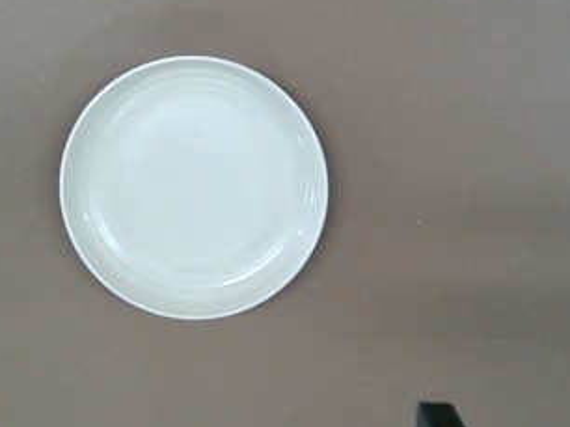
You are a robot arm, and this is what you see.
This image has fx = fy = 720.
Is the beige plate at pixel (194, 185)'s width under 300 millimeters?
yes
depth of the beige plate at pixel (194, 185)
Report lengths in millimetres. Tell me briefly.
The depth is 550 millimeters.
